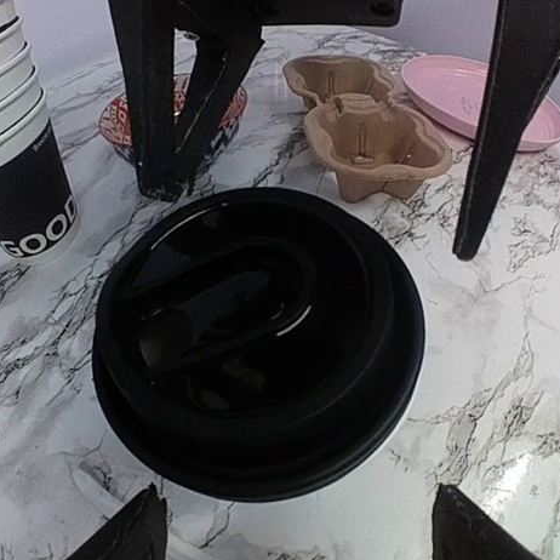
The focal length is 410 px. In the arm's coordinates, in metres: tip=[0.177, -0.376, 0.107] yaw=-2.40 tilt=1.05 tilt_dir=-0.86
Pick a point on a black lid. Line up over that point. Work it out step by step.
Black lid: pixel (261, 327)
Spot straight below the gripper: (299, 512)
Error right in the picture ≈ -0.009 m
Error up in the picture ≈ 0.036 m
Picture right, in the arm's axes = (cos(yaw), sin(yaw)) = (cos(-2.40), sin(-2.40)) = (-0.737, -0.675)
Picture up, in the arm's axes = (-sin(yaw), cos(yaw)) = (0.675, -0.737)
Move = error right × picture right + error up × picture up = -0.009 × (-0.737, -0.675) + 0.036 × (0.675, -0.737) = (0.031, -0.020) m
Target = tip + move = (0.177, -0.376) + (0.031, -0.020) = (0.208, -0.396) m
Distance to move = √(0.031² + (-0.020)²) = 0.037 m
Lined up to begin with (within 0.02 m)? 0.037 ≥ 0.02, so no
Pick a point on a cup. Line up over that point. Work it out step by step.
Cup: pixel (11, 181)
Spot straight below the gripper: (299, 512)
Error right in the picture ≈ -0.169 m
Error up in the picture ≈ 0.162 m
Picture right, in the arm's axes = (cos(yaw), sin(yaw)) = (cos(-2.40), sin(-2.40)) = (-0.737, -0.675)
Picture up, in the arm's axes = (-sin(yaw), cos(yaw)) = (0.675, -0.737)
Move = error right × picture right + error up × picture up = -0.169 × (-0.737, -0.675) + 0.162 × (0.675, -0.737) = (0.234, -0.005) m
Target = tip + move = (0.177, -0.376) + (0.234, -0.005) = (0.411, -0.381) m
Distance to move = √(0.234² + (-0.005)²) = 0.234 m
Lined up to begin with (within 0.02 m)? 0.234 ≥ 0.02, so no
